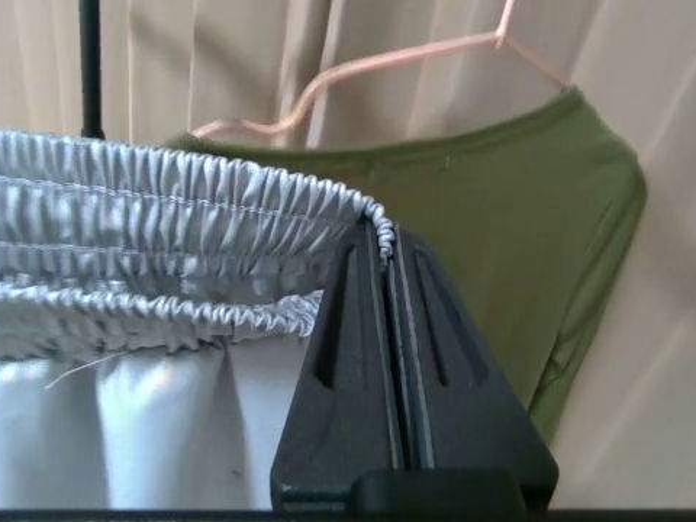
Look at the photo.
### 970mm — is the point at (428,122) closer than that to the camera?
yes

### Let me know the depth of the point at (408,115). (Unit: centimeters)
around 49.8cm

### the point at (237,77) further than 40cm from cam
yes

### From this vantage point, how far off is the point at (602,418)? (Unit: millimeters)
around 548mm

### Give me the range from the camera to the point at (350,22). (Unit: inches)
around 19.0in

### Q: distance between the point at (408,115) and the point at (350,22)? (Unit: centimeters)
around 11.1cm

